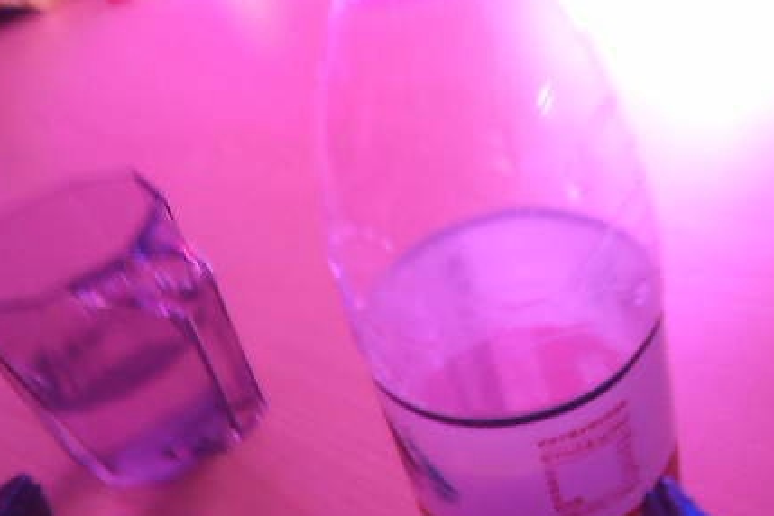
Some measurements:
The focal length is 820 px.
[request] Moving the mug away from the photo's centre by pulling: which side is the puller on, left or right?
[reply] Left
[request] If the image were cropped to keep only x < width / 2, would the bottle at (506, 298) be cut out?
[reply] Yes
[request] If the mug gets picked up only if it is not farther from the camera than the bottle at (506, 298), does the mug get picked up?
[reply] No
[request] To drop the bottle at (506, 298) out of the shot soonest, which way should the camera pan, right or left?
[reply] Left
[request] Dragging both straight at the camera, does the bottle at (506, 298) reach it after the mug?
[reply] No
[request] Which way, right or left, is the correct direction to pan the camera to centre the mug?
[reply] Left
